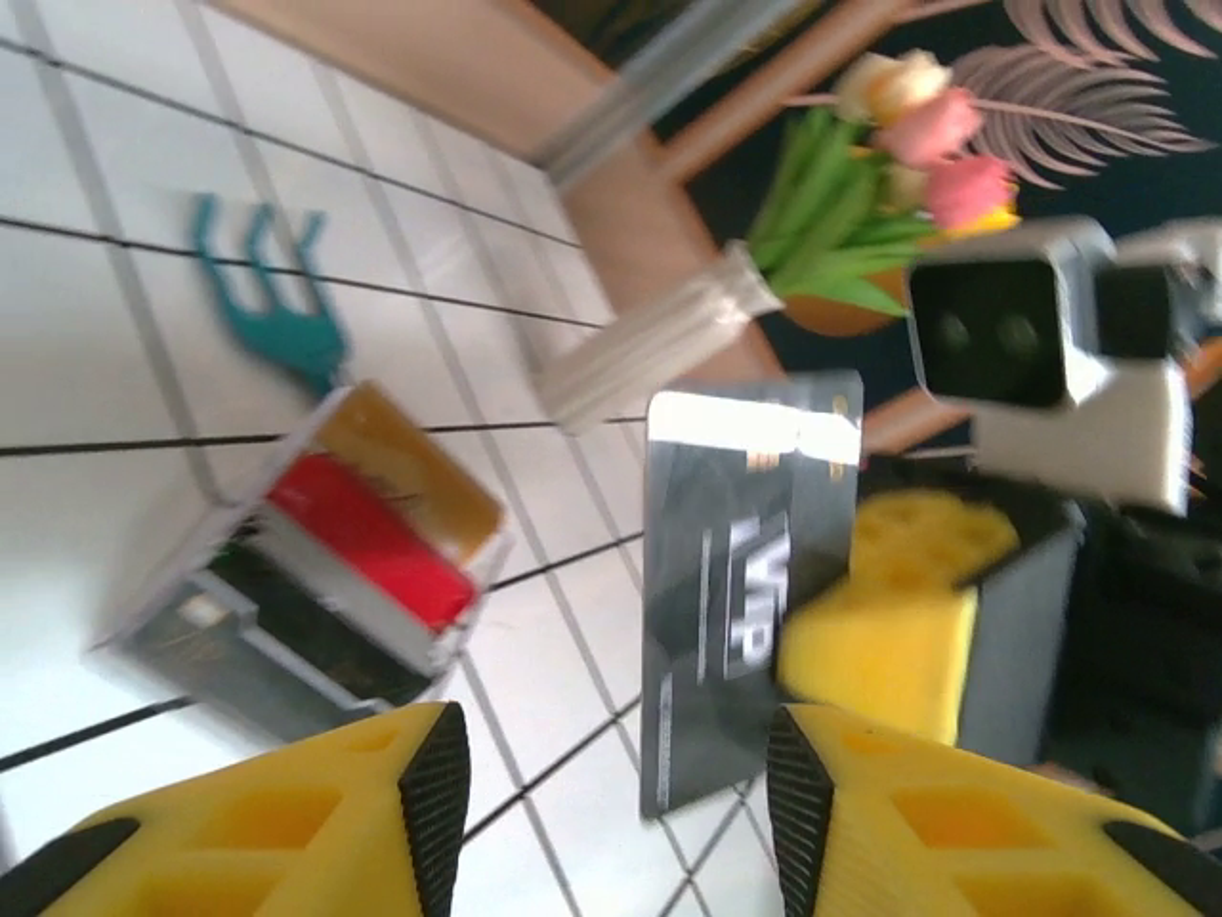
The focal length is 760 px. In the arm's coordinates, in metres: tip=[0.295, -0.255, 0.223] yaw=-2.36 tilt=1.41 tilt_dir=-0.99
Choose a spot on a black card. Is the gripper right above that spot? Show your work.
Black card: pixel (753, 463)
Going straight down, the gripper lands: below the picture
Offset right in the picture ≈ 0.022 m
Offset up in the picture ≈ 0.060 m
Picture right, in the arm's axes = (cos(yaw), sin(yaw)) = (cos(-2.36), sin(-2.36)) = (-0.710, -0.704)
Picture up, in the arm's axes = (-sin(yaw), cos(yaw)) = (0.704, -0.710)
Move = offset right · picture right + offset up · picture up = 0.022 · (-0.710, -0.704) + 0.060 · (0.704, -0.710) = (0.027, -0.058) m
New position = tip + move = (0.295, -0.255) + (0.027, -0.058) = (0.322, -0.313) m
Distance to move = √(0.027² + (-0.058)²) = 0.064 m
Lined up (within 0.02 m)? 0.064 ≥ 0.02, so no
